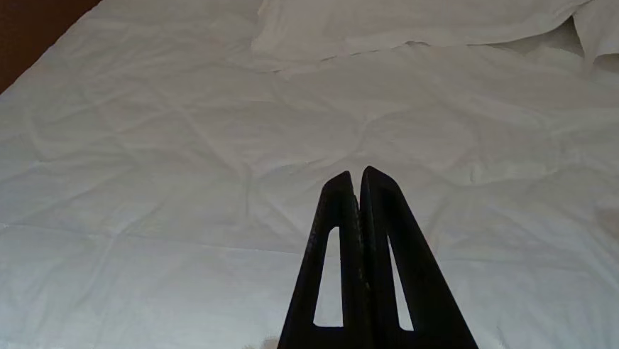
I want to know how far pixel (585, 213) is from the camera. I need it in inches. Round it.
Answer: 23
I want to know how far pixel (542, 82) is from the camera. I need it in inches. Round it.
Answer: 32
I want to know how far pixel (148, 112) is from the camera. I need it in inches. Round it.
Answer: 30
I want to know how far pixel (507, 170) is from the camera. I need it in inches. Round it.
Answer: 25
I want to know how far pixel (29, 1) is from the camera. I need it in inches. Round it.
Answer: 76
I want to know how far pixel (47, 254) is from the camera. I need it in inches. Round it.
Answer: 22
